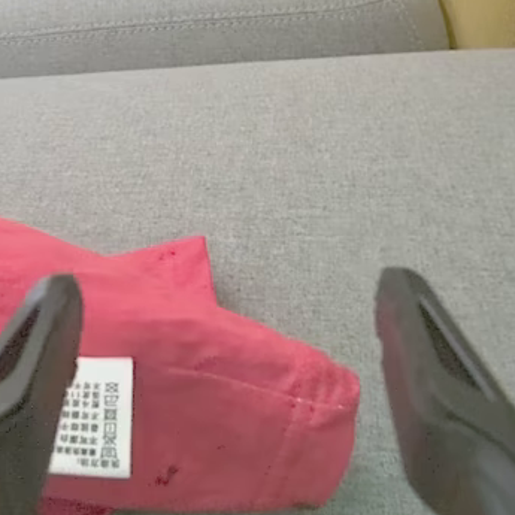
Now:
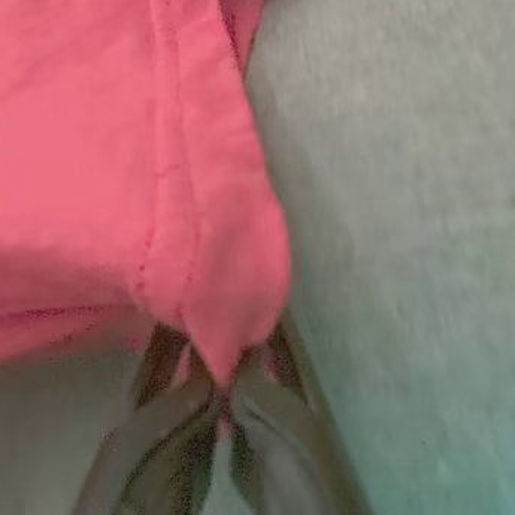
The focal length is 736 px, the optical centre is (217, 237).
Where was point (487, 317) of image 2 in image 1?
[304, 242]
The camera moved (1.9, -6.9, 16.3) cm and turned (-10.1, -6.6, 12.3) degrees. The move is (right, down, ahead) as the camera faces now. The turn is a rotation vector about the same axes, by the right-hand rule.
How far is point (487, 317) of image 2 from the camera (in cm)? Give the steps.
In image 1: (304, 242)
Lens distortion: small
Without the rotation = (304, 242) rotated by (10.1, 6.6, -12.3) degrees = (378, 82)
Shift in y = 82 - 317 = -235 px
Pixels from centre = 82 - 237 = -155 px
Depth = (focal length · move down - pixels from centre · move ahead) / shift = (736 · (-6.9) - (-155) · 16.3) / (-235) = (-5078.4 - (-2526.5)) / (-235) = -2551.9 / (-235) = 10.9 cm
